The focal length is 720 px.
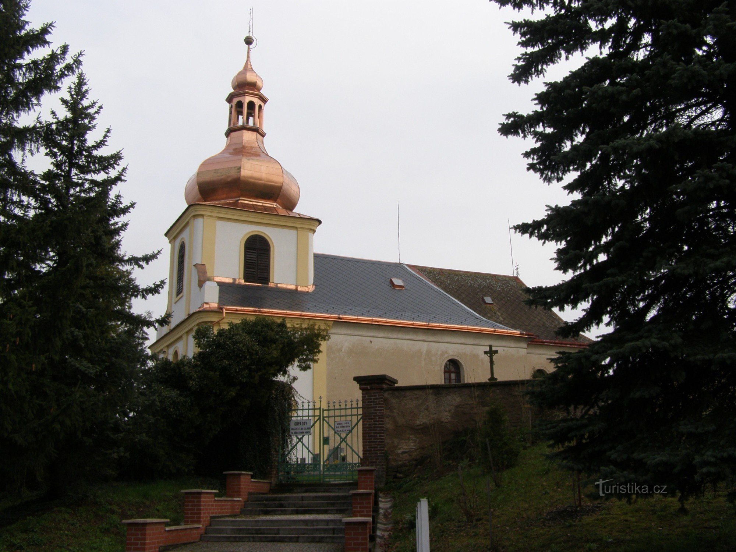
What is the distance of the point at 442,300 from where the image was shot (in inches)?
1118

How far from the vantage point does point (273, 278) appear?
25766mm

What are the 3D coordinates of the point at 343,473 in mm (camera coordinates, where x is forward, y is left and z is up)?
(15055, 515, -4162)

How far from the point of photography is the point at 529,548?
8562mm

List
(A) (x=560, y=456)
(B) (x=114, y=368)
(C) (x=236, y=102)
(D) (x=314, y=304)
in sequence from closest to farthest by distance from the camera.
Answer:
(A) (x=560, y=456) < (B) (x=114, y=368) < (D) (x=314, y=304) < (C) (x=236, y=102)

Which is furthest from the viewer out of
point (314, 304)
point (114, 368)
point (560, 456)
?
point (314, 304)

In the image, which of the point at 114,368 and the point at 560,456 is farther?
the point at 114,368

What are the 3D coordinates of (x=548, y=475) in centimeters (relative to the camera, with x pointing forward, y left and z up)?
(1137, -286, -317)

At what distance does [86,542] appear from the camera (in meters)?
11.4

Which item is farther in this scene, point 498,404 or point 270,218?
point 270,218

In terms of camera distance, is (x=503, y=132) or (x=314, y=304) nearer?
(x=503, y=132)

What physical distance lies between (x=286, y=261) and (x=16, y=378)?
53.1 feet

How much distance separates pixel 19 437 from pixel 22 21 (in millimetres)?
6918

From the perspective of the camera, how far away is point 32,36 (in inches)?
471

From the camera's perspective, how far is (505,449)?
477 inches

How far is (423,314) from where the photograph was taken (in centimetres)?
2662

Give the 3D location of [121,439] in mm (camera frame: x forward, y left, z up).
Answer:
(13062, 4498, -2987)

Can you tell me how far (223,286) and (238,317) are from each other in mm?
2073

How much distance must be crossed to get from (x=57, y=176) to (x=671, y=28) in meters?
10.1

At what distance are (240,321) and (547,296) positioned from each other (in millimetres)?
15020

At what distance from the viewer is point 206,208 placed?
2548cm

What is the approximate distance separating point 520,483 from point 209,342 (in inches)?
315

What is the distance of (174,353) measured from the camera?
25219mm
